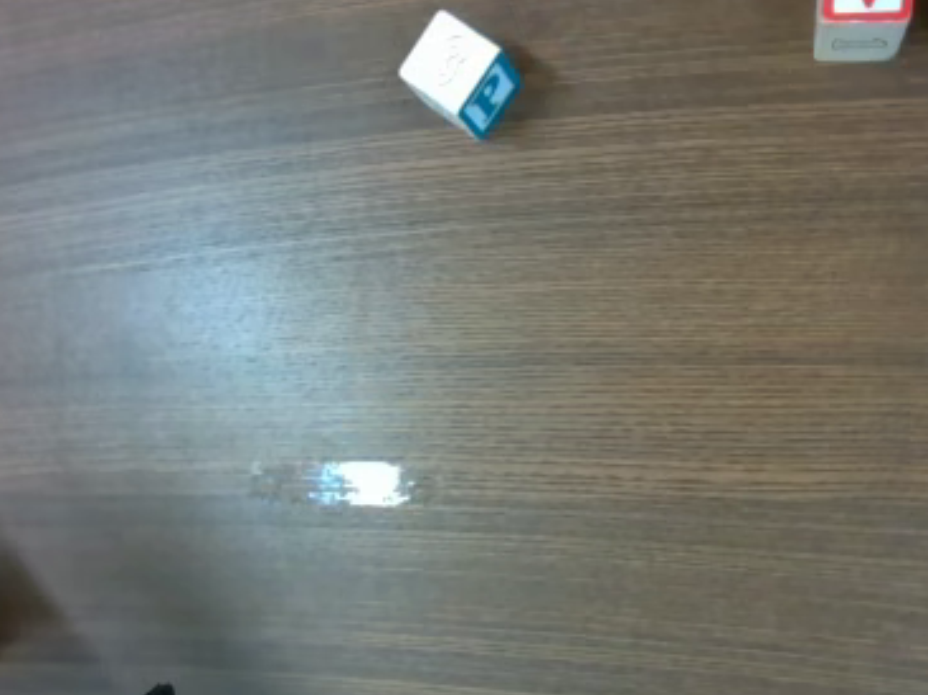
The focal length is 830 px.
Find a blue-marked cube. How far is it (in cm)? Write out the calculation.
Pixel: (460, 72)
Opposite edges: (416, 44), (508, 106)
Apparent size = √((508 - 416)² + (106 - 44)²) = 111 px
Physical size ≈ 4.2 cm
Depth = focal length · physical size / apparent size = 830 · 4.2 / 111 = 31.4 cm
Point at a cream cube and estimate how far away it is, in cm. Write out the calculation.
Pixel: (876, 29)
Opposite edges: (817, 25), (908, 25)
Apparent size = 908 - 817 = 91 px
Physical size ≈ 3.1 cm
Depth = focal length · physical size / apparent size = 830 · 3.1 / 91 = 28.3 cm
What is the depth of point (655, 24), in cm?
32.7
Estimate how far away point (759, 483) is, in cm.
31.8
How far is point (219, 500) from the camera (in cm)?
36.6
